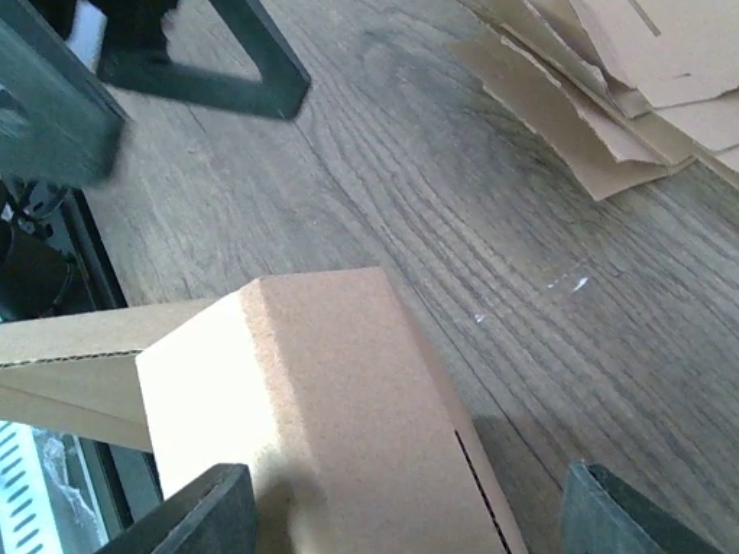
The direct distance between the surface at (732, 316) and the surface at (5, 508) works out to 47.4 cm.
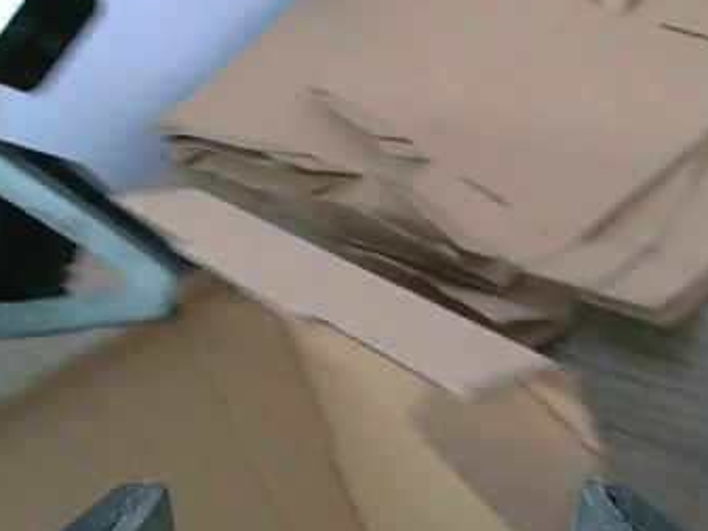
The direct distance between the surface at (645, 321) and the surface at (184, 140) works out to 48.7 cm.
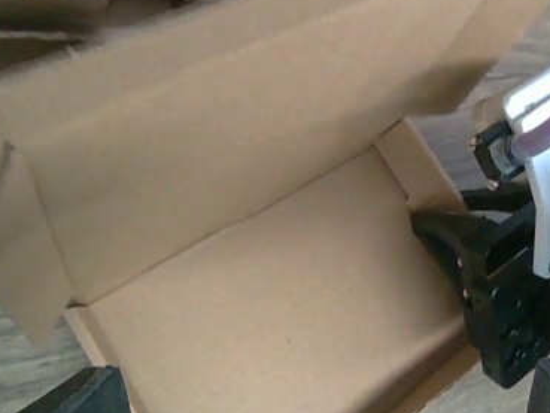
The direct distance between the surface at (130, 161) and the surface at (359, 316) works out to 18.0 cm.
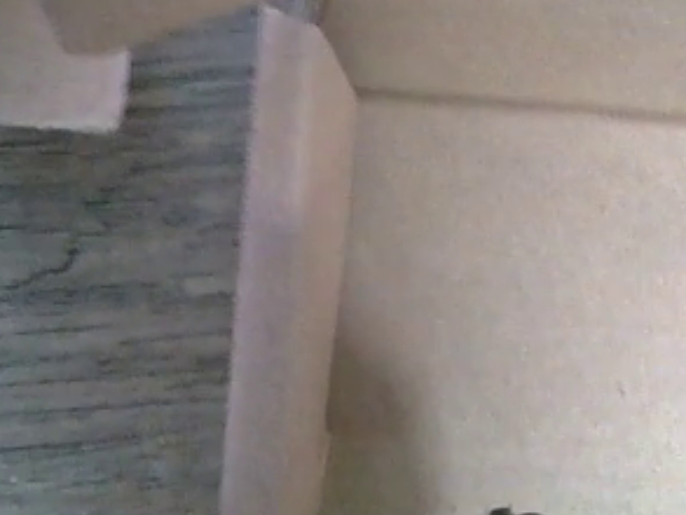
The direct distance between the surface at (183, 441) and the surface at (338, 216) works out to 3.3 cm.
